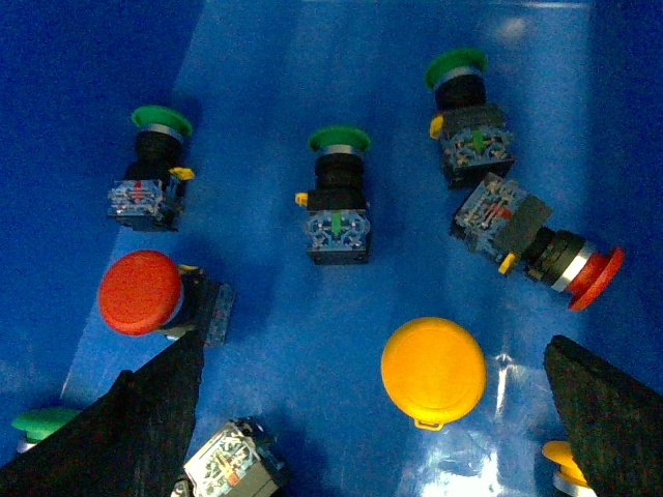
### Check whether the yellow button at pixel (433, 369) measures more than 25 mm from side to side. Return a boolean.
true

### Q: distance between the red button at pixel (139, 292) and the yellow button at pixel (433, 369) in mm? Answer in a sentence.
The distance separating the red button at pixel (139, 292) and the yellow button at pixel (433, 369) is roughly 122 mm.

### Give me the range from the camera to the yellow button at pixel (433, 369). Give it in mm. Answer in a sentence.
In camera coordinates, the yellow button at pixel (433, 369) has a depth of 142 mm.

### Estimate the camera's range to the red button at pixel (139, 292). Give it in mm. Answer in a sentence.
The depth of the red button at pixel (139, 292) is 173 mm.

